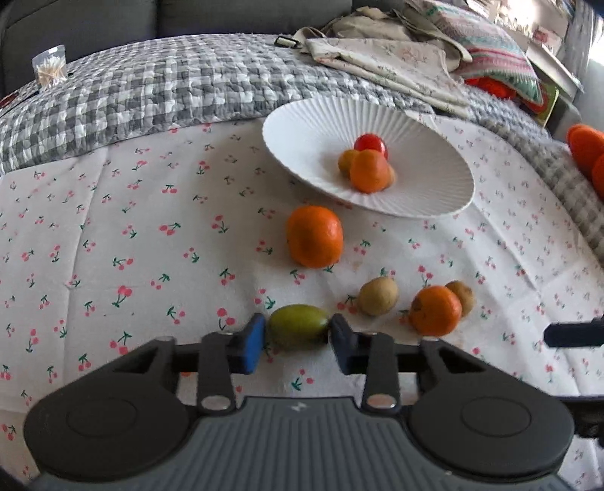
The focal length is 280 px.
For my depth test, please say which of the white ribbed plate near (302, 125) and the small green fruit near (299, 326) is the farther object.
That would be the white ribbed plate.
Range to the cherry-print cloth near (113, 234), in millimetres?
I'd estimate 196 mm.
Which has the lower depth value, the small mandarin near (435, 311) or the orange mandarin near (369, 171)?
I'd say the small mandarin.
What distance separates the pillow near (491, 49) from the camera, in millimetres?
Around 427 mm.
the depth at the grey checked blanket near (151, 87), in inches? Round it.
The grey checked blanket near (151, 87) sits about 11 in away.
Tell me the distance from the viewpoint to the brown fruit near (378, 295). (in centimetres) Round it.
The brown fruit near (378, 295) sits about 17 cm away.
